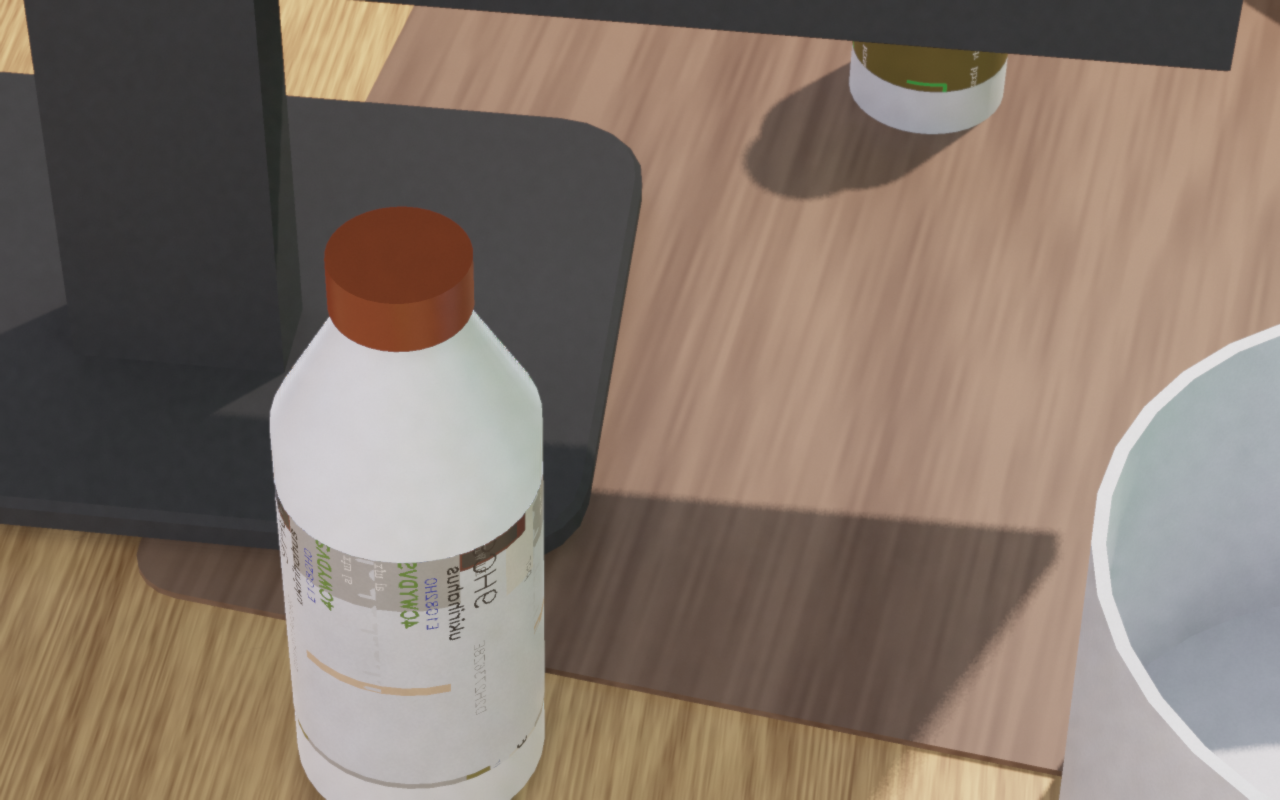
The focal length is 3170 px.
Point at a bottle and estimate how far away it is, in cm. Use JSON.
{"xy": [411, 527], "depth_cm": 65.3}
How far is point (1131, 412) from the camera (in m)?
0.824
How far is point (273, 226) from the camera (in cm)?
78.3
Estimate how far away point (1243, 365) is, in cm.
70.5
